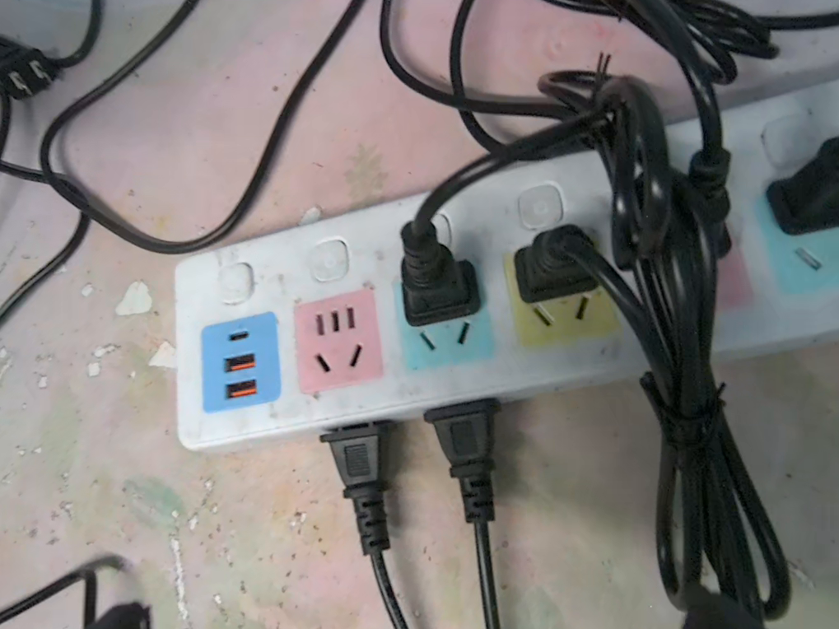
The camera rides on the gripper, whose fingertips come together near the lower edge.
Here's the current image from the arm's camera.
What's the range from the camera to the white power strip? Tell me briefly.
8.6 in.
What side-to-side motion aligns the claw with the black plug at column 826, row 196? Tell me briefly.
From here, 5.0 in to the right.
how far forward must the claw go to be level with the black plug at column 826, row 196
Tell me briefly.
The black plug at column 826, row 196: 4.0 in.
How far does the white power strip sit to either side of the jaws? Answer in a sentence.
It's 1.6 in to the left.
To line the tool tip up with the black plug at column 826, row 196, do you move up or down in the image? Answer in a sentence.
It has to go up to point at the black plug at column 826, row 196.
